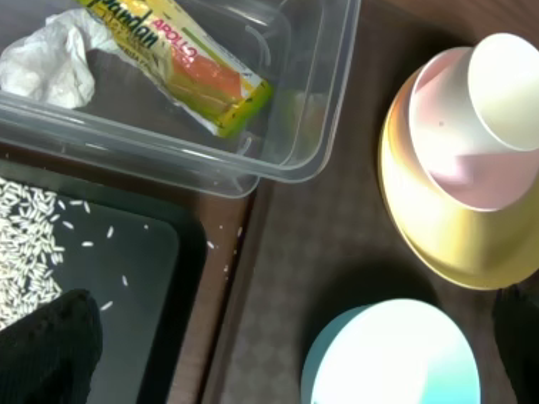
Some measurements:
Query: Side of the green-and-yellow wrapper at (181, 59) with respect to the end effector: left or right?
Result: left
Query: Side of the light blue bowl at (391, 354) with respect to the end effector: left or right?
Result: right
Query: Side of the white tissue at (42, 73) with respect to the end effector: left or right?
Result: left
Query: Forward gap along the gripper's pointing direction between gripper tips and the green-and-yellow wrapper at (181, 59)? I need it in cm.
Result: ~21.3 cm
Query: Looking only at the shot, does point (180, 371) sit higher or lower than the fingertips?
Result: lower
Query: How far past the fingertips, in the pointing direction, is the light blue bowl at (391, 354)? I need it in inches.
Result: ~6.1 in
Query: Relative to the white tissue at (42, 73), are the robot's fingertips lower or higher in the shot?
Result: lower
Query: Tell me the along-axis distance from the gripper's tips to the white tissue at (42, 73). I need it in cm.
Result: ~16.8 cm
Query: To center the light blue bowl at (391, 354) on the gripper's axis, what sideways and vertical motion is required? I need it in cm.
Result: 6.7 cm right; 19.8 cm down
